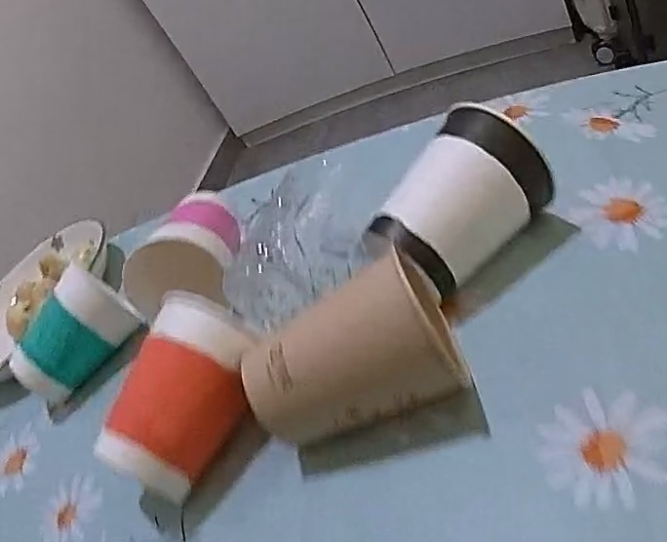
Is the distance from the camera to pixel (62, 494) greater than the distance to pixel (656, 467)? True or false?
True.

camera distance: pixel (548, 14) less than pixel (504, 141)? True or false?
False.

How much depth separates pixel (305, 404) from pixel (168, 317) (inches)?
1.8 inches.

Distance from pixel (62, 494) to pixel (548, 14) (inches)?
60.5 inches.

